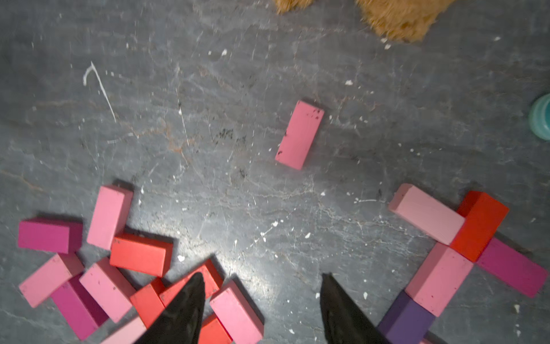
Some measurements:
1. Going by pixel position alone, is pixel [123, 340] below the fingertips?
Yes.
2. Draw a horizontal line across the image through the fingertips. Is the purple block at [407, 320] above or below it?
In the image, the purple block at [407, 320] is below the fingertips.
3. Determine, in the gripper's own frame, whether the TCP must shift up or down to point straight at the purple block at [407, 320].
It's down in the gripper's frame.
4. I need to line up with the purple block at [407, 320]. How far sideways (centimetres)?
About 14.1 centimetres right, I think.
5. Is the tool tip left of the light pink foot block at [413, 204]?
Yes
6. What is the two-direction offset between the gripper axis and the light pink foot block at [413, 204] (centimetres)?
Move 14.5 centimetres right and 2.3 centimetres down.
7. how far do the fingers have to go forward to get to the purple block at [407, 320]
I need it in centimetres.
Looks like 4.8 centimetres.
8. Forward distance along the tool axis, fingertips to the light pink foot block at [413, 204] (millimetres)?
Roughly 94 millimetres.
